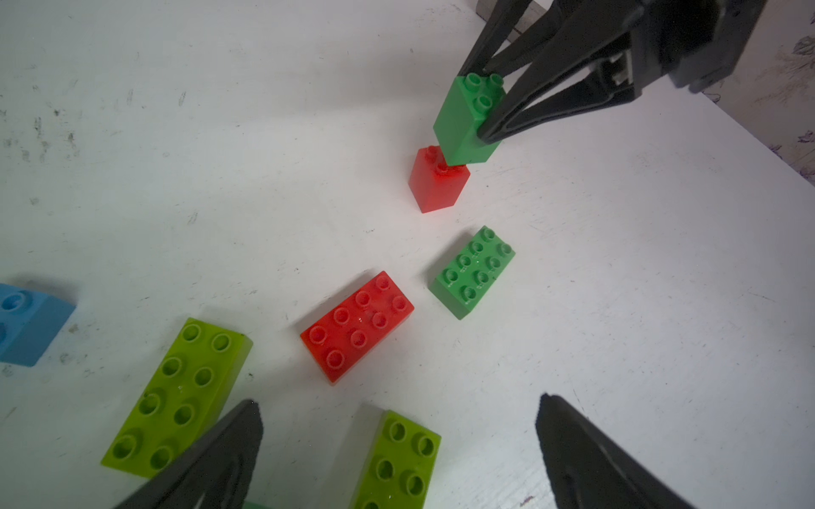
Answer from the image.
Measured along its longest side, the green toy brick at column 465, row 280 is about 0.063 m.
